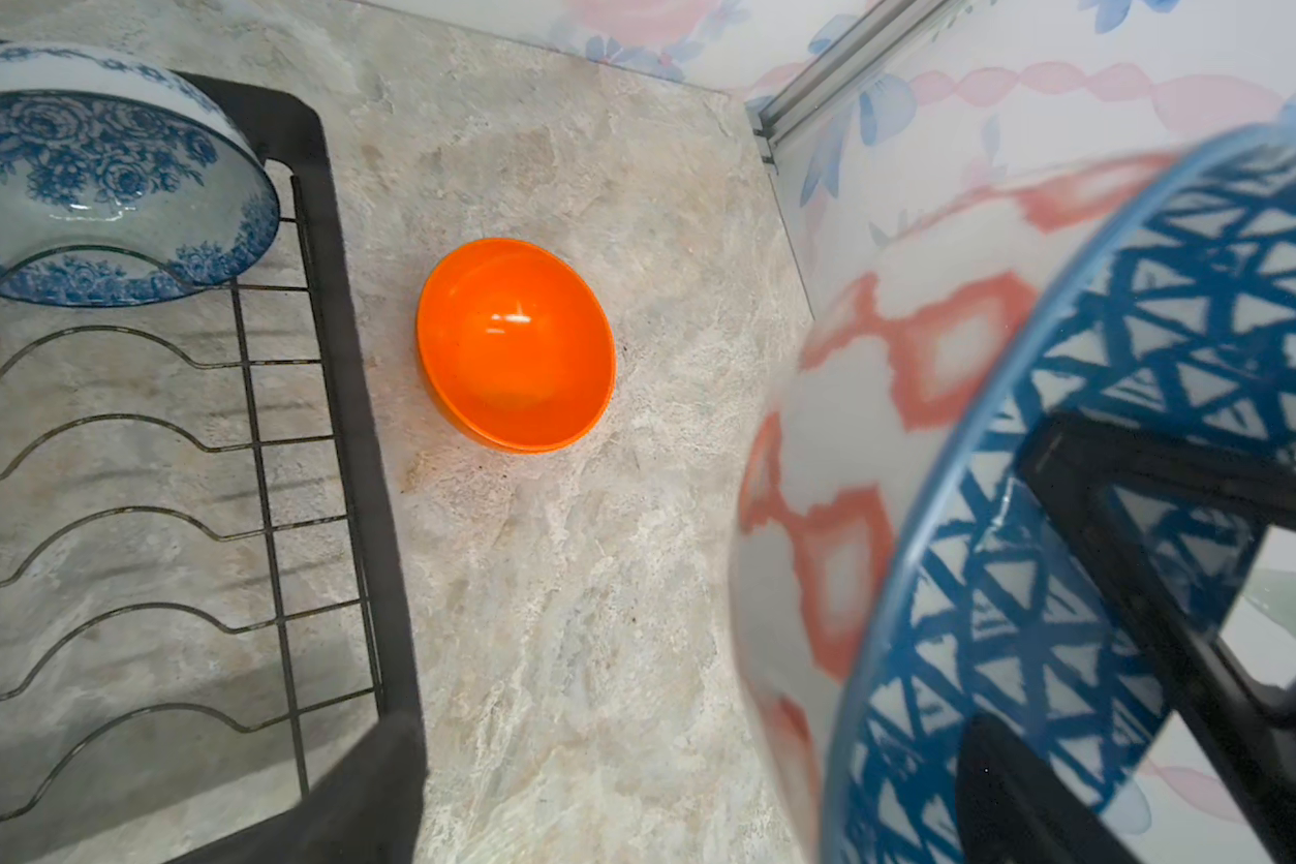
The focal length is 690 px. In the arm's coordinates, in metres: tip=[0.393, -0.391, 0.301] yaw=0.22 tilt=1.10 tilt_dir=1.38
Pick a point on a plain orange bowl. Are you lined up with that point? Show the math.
Plain orange bowl: pixel (517, 351)
Where the gripper would land if lowered straight down: (685, 756)
Error right in the image ~ 0.073 m, ignoring height (the point only appears left of the landing spot because of the viewpoint)
Error up in the image ~ 0.191 m
Image right, in the arm's axes = (cos(yaw), sin(yaw)) = (cos(0.22), sin(0.22)) = (0.976, 0.218)
Image up, in the arm's axes = (-sin(yaw), cos(yaw)) = (-0.218, 0.976)
Move = error right * image right + error up * image up = 0.073 * (0.976, 0.218) + 0.191 * (-0.218, 0.976) = (0.030, 0.202) m
New position = tip + move = (0.393, -0.391) + (0.030, 0.202) = (0.423, -0.189) m
Length of the move = sqrt(0.030**2 + 0.202**2) = 0.204 m
Lined up (within 0.02 m)? 0.204 >= 0.02, so no
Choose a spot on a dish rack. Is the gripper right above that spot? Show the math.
Dish rack: pixel (28, 782)
Where the gripper would land if lowered straight down: (685, 756)
Error right in the image ~ -0.074 m
Error up in the image ~ -0.006 m
Image right, in the arm's axes = (cos(yaw), sin(yaw)) = (cos(0.22), sin(0.22)) = (0.976, 0.218)
Image up, in the arm's axes = (-sin(yaw), cos(yaw)) = (-0.218, 0.976)
Move = error right * image right + error up * image up = -0.074 * (0.976, 0.218) + (-0.006) * (-0.218, 0.976) = (-0.071, -0.022) m
New position = tip + move = (0.393, -0.391) + (-0.071, -0.022) = (0.322, -0.413) m
Length of the move = sqrt((-0.071)**2 + (-0.022)**2) = 0.074 m
Lined up (within 0.02 m)? 0.074 >= 0.02, so no
